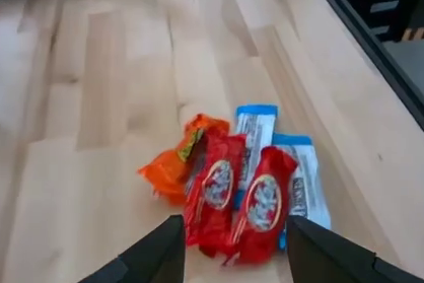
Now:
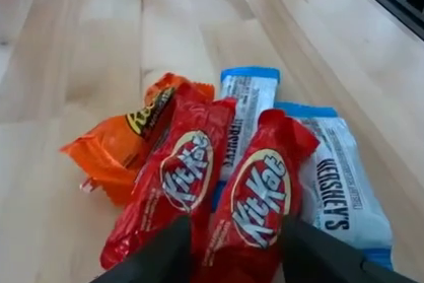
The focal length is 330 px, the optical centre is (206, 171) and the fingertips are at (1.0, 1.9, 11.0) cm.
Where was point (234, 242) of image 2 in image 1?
[249, 229]
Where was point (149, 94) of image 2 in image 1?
[187, 130]
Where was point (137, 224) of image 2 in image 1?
[193, 218]
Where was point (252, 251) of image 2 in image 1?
[258, 233]
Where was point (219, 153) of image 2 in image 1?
[237, 173]
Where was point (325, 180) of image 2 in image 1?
[296, 191]
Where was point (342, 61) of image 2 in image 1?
[320, 94]
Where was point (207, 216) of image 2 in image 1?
[231, 212]
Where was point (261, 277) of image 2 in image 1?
[264, 247]
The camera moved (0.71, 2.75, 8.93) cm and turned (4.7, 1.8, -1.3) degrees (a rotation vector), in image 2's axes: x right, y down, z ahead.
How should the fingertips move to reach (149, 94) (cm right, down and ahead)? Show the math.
In image 1: (187, 130)
Lens distortion: small
With the camera's turn undone = (187, 130) rotated by (-4.7, -1.8, 1.3) degrees = (177, 157)
Parallax in y = 157 − 94 = 63 px
Pixels from centre = 157 − 171 = -14 px
Depth = (focal length × move down − pixels from centre × move ahead) ÷ parallax = (330 × 2.75 − (-14) × 8.93) ÷ 63 = (907.5 − (-125.02)) ÷ 63 = 1032.52 ÷ 63 = 16.4 cm
Right of the camera = (x − centre x) × depth ÷ focal length = (149 − 206) × 16.4 ÷ 330 = -2.8 cm
Down from the camera = (y − centre y) × depth ÷ focal length = (94 − 171) × 16.4 ÷ 330 = -3.8 cm
From the fingertips = (right, down, depth) − fingertips = (-2.8, -3.8, 16.4) − (1.0, 1.9, 11.0) = (-3.8, -5.7, 5.4) cm
Is that point where the fingertips would close? no
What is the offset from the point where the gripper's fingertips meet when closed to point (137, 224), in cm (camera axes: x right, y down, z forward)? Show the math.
In image 1: (193, 218)
Lens distortion: small
With the camera's turn undone = (193, 218) rotated by (-4.7, -1.8, 1.3) degrees = (181, 246)
Parallax in x = 181 − 137 = 44 px
Pixels from centre = 181 − 206 = -25 px
Depth = (focal length × move right − pixels from centre × move ahead) ÷ parallax = (330 × 0.71 − (-25) × 8.93) ÷ 44 = (234.3 − (-223.25)) ÷ 44 = 457.55 ÷ 44 = 10.4 cm
Right of the camera = (x − centre x) × depth ÷ focal length = (137 − 206) × 10.4 ÷ 330 = -2.2 cm
Down from the camera = (y − centre y) × depth ÷ focal length = (224 − 171) × 10.4 ÷ 330 = 1.7 cm
From the fingertips = (right, down, depth) − fingertips = (-2.2, 1.7, 10.4) − (1.0, 1.9, 11.0) = (-3.2, -0.2, -0.6) cm
Is that point where the fingertips would close? maybe
